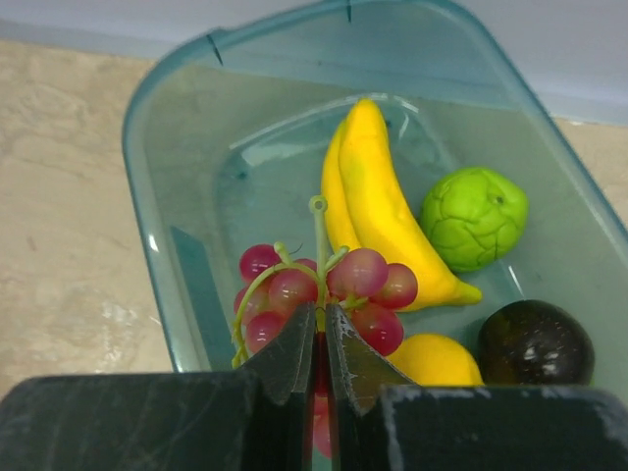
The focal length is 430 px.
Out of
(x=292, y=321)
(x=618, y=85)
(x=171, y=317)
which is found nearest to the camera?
(x=292, y=321)

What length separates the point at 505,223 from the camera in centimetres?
25.4

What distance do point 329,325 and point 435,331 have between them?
19.8cm

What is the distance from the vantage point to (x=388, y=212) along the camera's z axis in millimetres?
252

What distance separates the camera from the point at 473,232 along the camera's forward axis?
25.4 centimetres

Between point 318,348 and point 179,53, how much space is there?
0.834 feet

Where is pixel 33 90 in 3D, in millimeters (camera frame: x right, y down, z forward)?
(-254, -131, 392)

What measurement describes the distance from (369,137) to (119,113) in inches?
9.22

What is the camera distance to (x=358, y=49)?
321 millimetres

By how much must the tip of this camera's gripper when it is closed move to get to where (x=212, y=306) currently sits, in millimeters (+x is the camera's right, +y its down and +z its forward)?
(-66, 16, 119)

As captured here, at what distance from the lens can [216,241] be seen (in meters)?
0.32

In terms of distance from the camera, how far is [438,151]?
0.34 metres

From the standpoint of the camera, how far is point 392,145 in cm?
34.7

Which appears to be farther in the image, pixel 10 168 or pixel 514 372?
pixel 10 168

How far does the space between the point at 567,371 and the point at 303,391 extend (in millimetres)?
210

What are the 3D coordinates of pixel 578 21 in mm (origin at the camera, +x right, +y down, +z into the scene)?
(192, -156, 302)

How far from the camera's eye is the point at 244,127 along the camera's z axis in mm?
345

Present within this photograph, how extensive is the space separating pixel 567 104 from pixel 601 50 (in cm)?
4.8

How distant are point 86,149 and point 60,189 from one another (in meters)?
0.04

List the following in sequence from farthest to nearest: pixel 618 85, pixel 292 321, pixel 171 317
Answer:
1. pixel 618 85
2. pixel 171 317
3. pixel 292 321

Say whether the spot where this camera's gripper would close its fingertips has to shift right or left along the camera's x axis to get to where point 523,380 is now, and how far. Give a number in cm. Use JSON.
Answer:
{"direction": "right", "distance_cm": 11.3}

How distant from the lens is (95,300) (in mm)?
320

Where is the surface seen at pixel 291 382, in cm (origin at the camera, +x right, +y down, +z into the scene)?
(-0.4, 2.7, 7.9)

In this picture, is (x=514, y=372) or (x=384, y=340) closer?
(x=384, y=340)

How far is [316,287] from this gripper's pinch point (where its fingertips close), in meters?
0.01

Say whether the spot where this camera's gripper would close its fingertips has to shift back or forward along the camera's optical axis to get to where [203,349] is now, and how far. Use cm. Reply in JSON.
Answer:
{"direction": "forward", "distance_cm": 8.2}

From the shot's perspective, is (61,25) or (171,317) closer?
(171,317)
